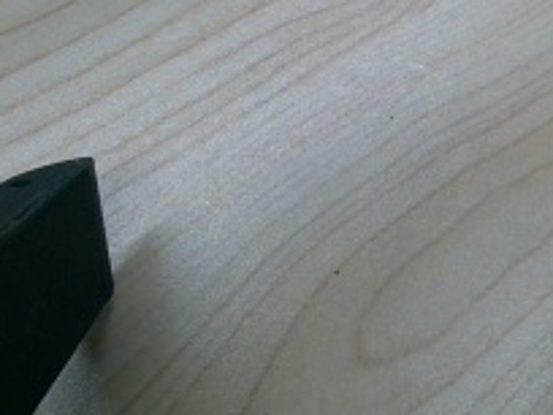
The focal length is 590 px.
> What's the as-the-crow-flies distance from the point at column 234, row 286 to the point at column 500, row 321? I need it in centimetres. No need to be exact.
About 4 cm.
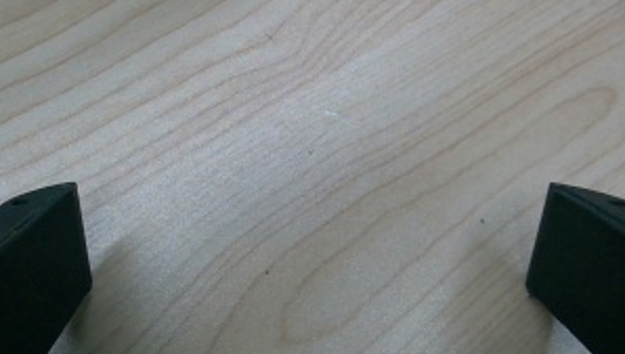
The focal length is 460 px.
> What's the as-the-crow-flies distance from the point at column 596, row 160 to the point at column 602, row 352? I need it in centimetres. No need to be exact.
About 5 cm.
